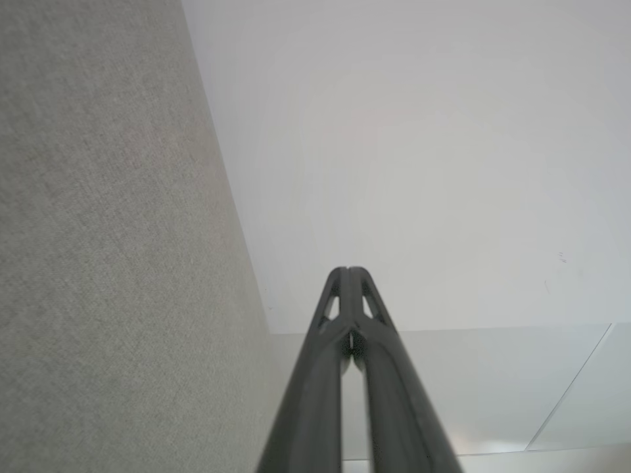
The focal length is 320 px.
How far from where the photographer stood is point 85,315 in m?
0.18

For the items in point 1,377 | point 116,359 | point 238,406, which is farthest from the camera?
point 238,406

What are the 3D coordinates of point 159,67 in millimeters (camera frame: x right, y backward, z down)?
(-128, -267, -139)

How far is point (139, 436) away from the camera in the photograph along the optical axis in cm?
22.6

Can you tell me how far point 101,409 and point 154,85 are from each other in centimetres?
22.7

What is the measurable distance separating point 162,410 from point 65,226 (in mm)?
156

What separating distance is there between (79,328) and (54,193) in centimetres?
7.1

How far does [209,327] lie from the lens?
33.0 centimetres

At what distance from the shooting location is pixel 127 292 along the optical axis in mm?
217

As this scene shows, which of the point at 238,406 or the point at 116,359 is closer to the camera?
the point at 116,359

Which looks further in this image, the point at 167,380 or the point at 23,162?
the point at 167,380

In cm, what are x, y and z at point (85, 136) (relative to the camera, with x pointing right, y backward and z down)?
(-12.9, -18.8, -5.6)

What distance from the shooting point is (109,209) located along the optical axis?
0.20m

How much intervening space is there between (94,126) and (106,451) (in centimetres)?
19.2

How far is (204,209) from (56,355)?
188 millimetres

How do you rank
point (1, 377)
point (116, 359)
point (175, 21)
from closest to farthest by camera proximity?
1. point (1, 377)
2. point (116, 359)
3. point (175, 21)

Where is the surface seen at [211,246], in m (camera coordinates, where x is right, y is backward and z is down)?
(-0.108, -0.345, 0.010)

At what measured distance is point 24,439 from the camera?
152 mm

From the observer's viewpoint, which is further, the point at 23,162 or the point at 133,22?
the point at 133,22

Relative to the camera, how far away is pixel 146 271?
0.24 metres

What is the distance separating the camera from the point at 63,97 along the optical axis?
0.572 feet

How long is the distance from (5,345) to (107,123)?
132 millimetres

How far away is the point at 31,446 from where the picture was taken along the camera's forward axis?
0.15m
